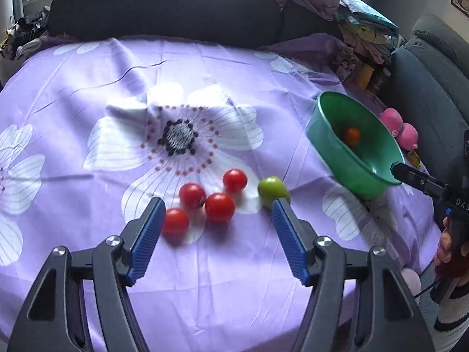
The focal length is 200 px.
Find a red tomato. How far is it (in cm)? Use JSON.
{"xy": [219, 205], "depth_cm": 19.1}
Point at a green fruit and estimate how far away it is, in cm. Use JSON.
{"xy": [270, 187], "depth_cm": 21.5}
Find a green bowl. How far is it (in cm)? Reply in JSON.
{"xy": [361, 168], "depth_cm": 20.2}
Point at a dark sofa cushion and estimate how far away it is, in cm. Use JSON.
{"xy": [95, 7], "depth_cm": 37.5}
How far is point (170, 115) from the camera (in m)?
0.251
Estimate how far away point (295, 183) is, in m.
0.240
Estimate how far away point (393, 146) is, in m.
0.279
